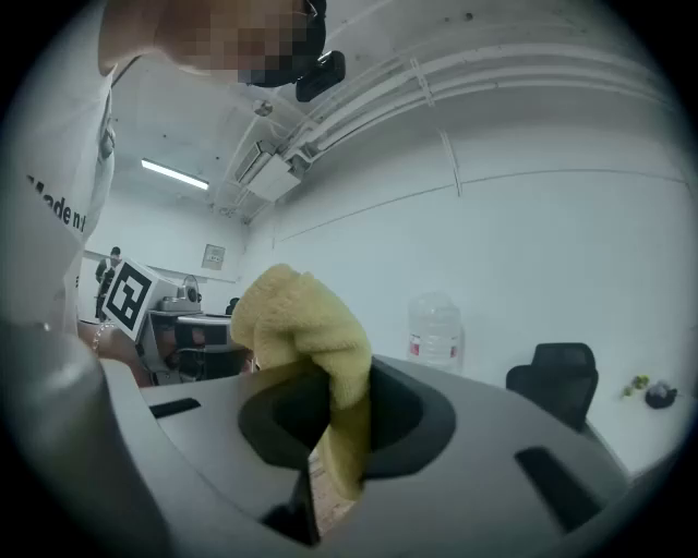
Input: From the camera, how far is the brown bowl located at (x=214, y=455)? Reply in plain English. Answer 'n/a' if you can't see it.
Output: n/a
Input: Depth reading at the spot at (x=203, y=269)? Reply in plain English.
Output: Somewhere near 291.2 centimeters.
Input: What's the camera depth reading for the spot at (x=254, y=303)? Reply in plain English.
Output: Maybe 8.8 centimeters.
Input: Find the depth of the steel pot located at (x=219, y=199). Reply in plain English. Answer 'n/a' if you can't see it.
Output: n/a
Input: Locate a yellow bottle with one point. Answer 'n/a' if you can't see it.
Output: n/a
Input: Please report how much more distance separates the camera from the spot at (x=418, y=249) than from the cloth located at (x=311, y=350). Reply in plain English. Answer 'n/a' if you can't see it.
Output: Around 96.1 centimeters, I think.
